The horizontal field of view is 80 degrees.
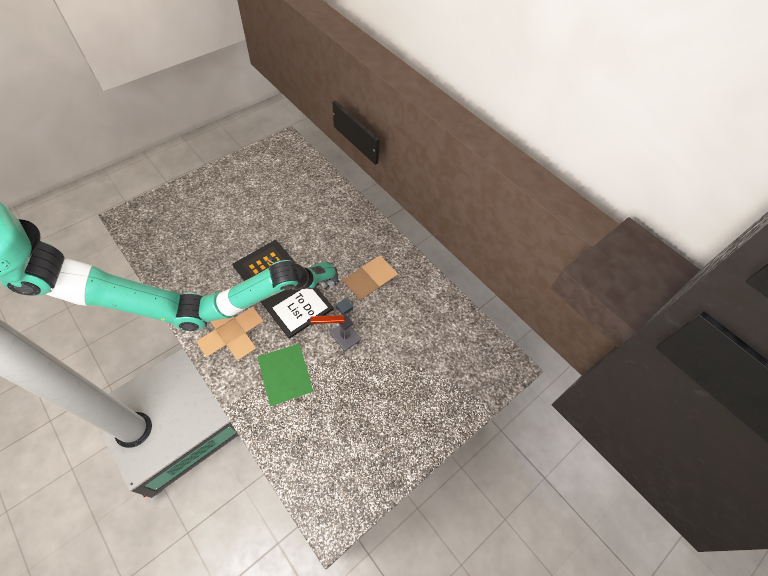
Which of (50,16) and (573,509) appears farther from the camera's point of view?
(50,16)

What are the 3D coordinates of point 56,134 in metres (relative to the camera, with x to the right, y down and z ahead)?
(-2.093, -0.981, 2.905)

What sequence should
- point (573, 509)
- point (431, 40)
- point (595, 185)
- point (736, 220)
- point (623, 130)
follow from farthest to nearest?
point (573, 509) → point (431, 40) → point (595, 185) → point (623, 130) → point (736, 220)

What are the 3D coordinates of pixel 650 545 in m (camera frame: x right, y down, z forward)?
(1.276, 1.232, 2.176)

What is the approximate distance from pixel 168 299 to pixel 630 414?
1406mm

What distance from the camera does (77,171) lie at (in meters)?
3.156

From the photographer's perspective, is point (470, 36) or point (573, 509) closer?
point (470, 36)

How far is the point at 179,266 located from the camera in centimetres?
186.2

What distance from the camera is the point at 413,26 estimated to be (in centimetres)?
175.6

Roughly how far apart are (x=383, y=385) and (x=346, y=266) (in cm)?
53.7

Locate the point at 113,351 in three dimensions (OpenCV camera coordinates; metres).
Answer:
(-1.516, 0.356, 2.548)

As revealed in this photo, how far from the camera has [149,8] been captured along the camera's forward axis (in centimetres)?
230.7

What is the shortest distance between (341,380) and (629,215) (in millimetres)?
1111

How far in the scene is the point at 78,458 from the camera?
7.380 feet

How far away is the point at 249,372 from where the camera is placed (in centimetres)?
164.2

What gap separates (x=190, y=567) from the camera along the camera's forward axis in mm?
2037

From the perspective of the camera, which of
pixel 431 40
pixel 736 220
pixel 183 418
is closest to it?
pixel 736 220

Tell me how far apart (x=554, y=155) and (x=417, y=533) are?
1.774m

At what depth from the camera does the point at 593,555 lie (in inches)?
84.33

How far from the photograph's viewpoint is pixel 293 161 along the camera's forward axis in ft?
7.242

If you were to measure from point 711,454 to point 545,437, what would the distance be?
1307mm

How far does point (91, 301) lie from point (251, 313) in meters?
0.594

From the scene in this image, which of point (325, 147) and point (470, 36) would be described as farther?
point (325, 147)
